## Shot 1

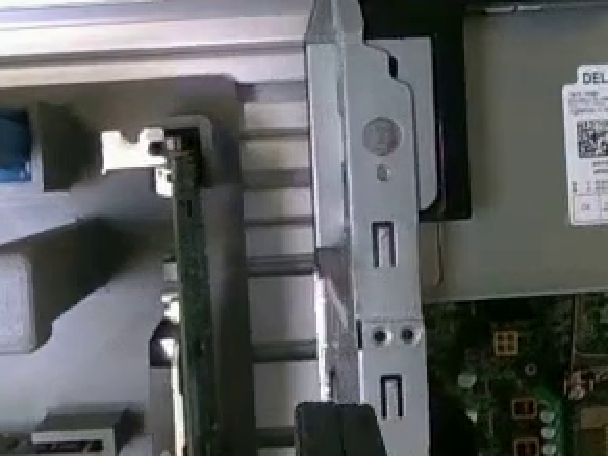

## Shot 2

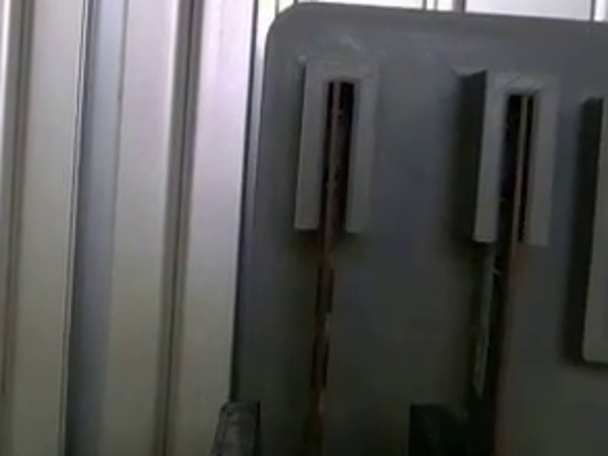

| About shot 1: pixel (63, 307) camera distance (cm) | 28 |
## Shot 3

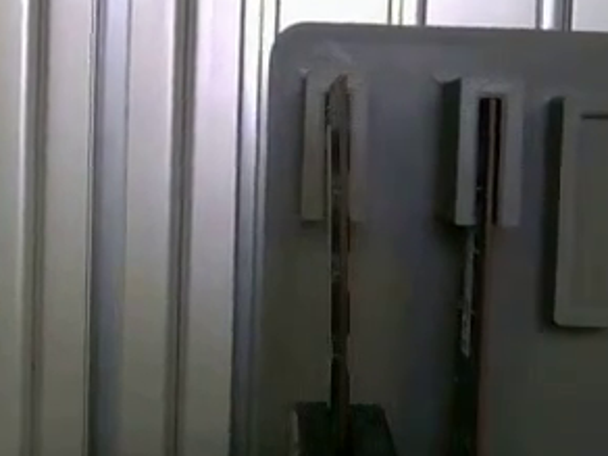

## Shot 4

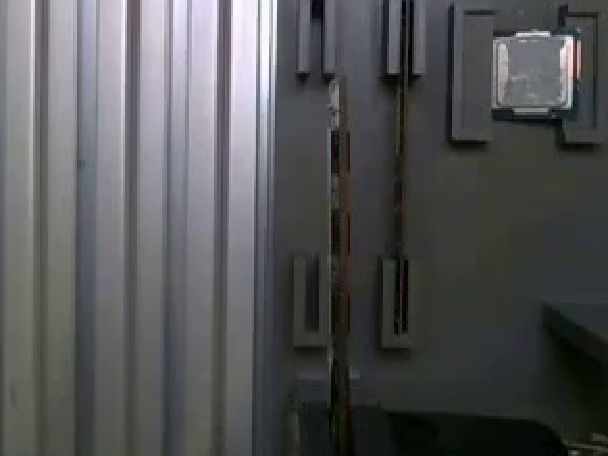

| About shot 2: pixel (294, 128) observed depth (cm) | 18 |
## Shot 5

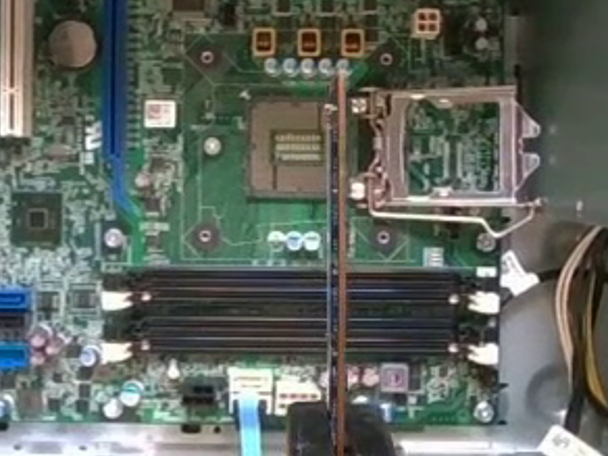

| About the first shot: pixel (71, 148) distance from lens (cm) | 36 |
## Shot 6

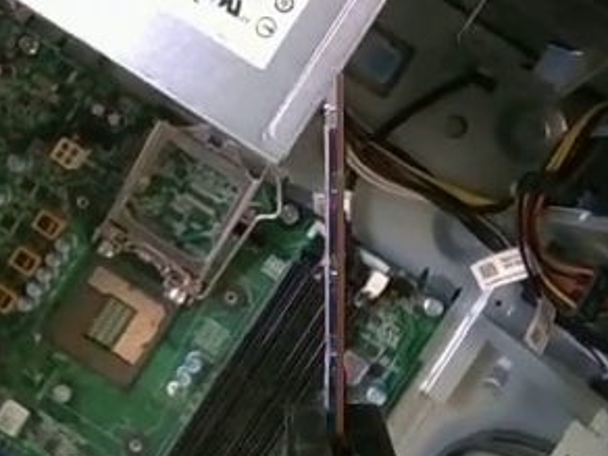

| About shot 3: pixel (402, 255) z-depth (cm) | 21 |
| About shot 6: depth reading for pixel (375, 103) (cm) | 36 |
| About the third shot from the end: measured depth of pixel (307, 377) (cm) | 36 |
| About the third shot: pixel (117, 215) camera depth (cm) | 22 |
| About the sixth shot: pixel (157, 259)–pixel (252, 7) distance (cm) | 17 |
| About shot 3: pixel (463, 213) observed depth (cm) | 19 |
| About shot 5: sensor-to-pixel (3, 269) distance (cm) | 35 |
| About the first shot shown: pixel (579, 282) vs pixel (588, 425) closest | pixel (579, 282) |
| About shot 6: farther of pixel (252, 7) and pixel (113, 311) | pixel (113, 311) |
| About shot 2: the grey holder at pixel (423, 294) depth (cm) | 19 |
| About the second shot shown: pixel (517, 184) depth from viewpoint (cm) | 17 |
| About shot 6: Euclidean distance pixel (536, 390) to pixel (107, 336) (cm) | 19 |
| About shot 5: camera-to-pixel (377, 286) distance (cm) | 35 |
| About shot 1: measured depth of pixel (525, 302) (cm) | 36 |
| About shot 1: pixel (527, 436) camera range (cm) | 37 |
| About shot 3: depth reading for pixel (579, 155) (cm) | 21 |
